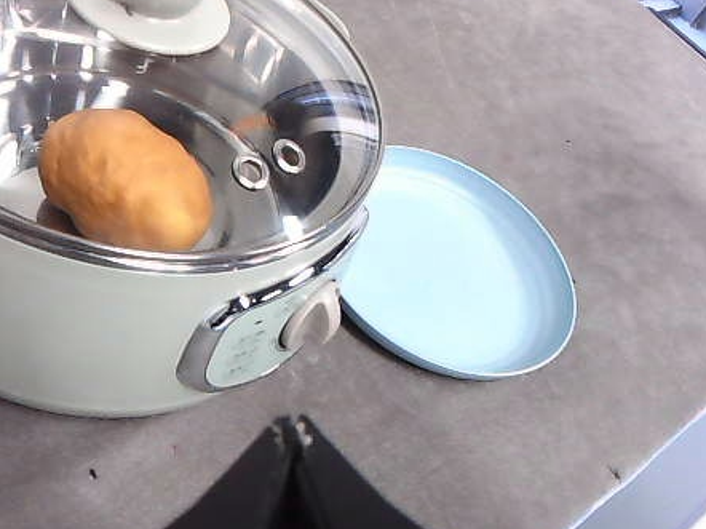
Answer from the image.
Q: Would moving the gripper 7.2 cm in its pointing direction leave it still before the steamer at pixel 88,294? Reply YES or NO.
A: YES
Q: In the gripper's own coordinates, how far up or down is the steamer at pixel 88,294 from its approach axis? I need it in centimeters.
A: In gripper coordinates, the vertical correction needed to align with the steamer at pixel 88,294 is 2.2 cm down.
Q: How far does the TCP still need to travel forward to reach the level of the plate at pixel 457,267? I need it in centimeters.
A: Approximately 37.4 cm.
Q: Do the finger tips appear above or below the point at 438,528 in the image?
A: The finger tips appear above the point at 438,528 in the image.
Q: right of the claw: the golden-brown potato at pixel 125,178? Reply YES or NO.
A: NO
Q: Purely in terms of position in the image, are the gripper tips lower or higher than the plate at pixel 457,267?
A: The gripper tips are lower in the image.
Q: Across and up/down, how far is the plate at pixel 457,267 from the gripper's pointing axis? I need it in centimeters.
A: The sideways and vertical offset from the gripper's axis to the plate at pixel 457,267 is 11.8 cm to the right and 9.1 cm down.
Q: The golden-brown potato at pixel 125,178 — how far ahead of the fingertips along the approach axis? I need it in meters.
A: 0.212 m from the fingertips.
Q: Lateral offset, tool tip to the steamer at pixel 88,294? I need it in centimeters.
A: For the steamer at pixel 88,294: 7.4 cm to the left.
